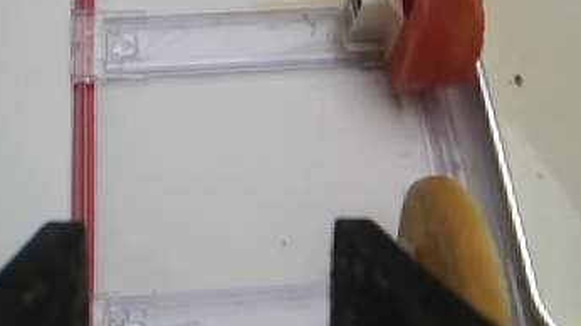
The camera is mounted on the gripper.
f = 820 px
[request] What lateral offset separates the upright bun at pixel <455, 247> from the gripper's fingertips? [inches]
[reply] That's 3.3 inches right.
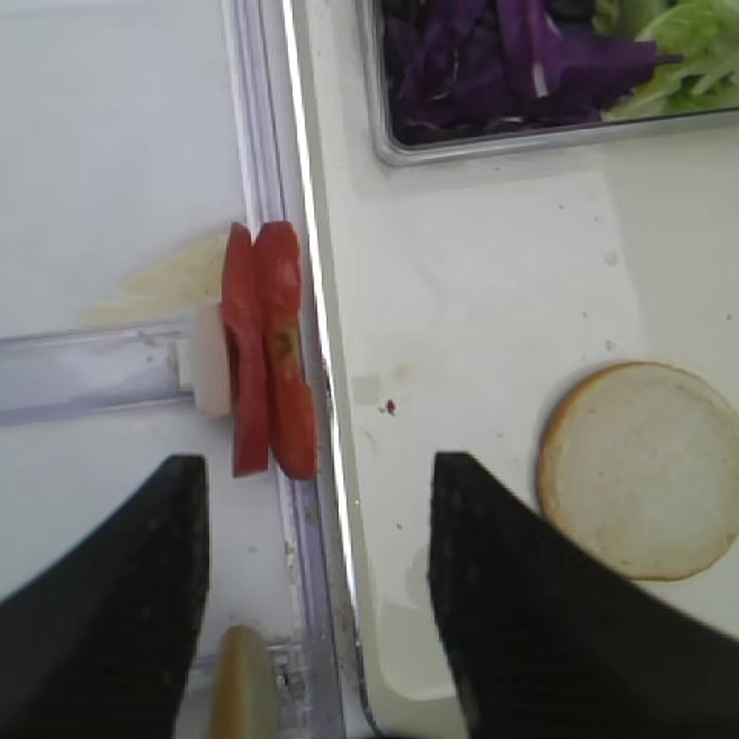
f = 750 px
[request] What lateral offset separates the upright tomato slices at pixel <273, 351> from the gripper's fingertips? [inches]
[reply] That's 0.6 inches left.
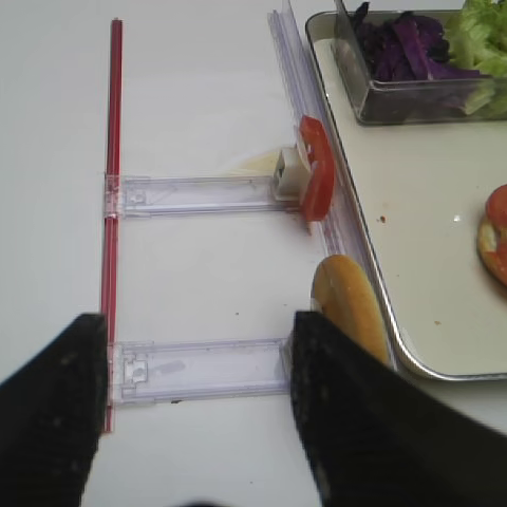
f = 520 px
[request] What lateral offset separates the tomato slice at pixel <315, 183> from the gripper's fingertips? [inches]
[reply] That's 3.3 inches right.
